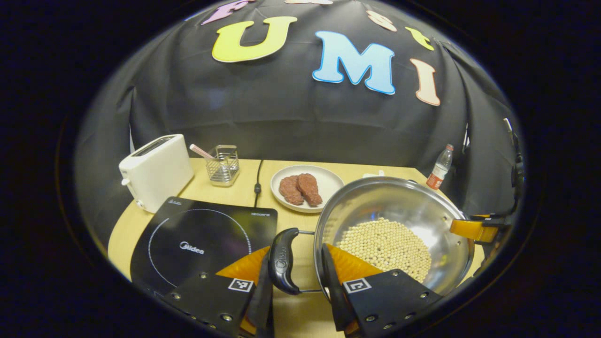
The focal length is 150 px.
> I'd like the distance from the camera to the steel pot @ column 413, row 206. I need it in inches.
9 inches
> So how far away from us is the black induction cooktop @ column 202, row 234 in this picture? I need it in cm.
21 centimetres
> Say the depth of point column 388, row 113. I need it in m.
0.55 metres
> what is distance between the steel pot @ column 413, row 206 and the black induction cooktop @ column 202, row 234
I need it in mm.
402 millimetres
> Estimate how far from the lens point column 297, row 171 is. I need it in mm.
513 millimetres
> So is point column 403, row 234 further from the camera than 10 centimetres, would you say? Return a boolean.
True
